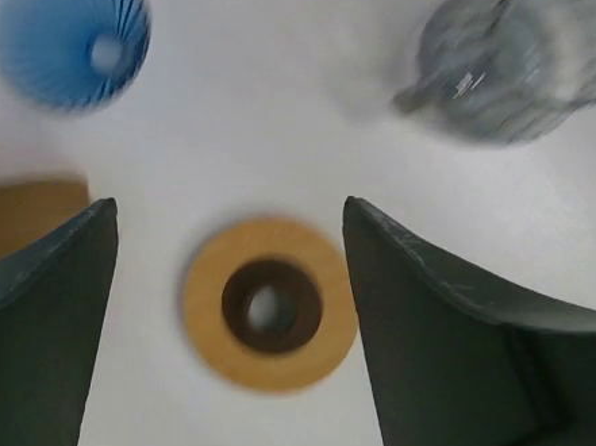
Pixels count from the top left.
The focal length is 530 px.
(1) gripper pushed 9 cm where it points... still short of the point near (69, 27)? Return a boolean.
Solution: true
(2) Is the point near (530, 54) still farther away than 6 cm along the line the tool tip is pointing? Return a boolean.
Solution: true
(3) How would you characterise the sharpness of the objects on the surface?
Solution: The objects on the surface are noticeably blurred and lack fine detail.
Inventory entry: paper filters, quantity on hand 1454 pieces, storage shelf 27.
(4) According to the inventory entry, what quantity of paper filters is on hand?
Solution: 1454 pieces
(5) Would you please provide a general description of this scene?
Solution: The photograph looks down on a pale surface between two dark gripper fingers. Several objects rest on it, including a tan ring with a dark round centre, a blue cone-shaped item, and a shiny grey or transparent object. Part of a brown object is also visible at the left.
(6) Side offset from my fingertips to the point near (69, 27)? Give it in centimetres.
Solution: My estimate is 10.2 cm left.
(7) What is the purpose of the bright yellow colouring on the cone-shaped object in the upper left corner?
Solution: The cone-shaped object in the upper left corner is blue, not bright yellow.
